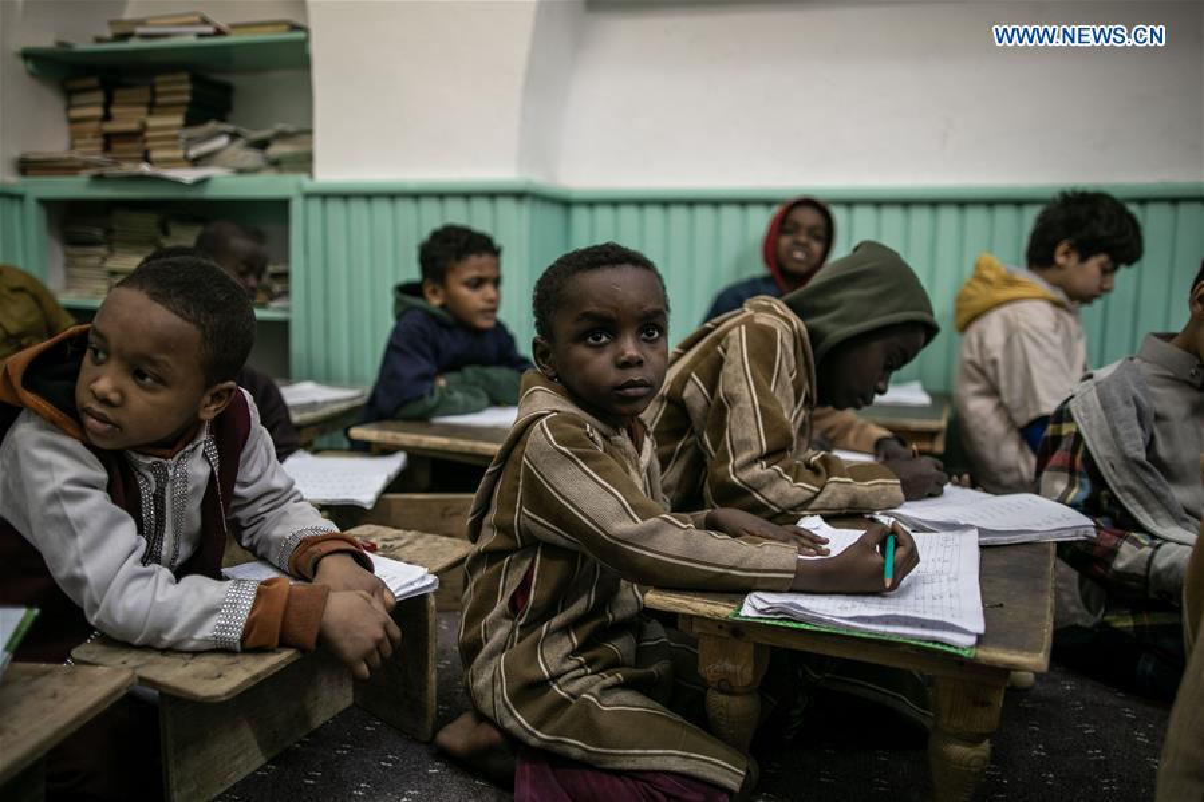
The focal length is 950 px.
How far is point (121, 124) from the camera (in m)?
4.367
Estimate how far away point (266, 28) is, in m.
4.066
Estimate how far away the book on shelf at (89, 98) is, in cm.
448.4
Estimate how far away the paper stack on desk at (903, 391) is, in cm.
343.8
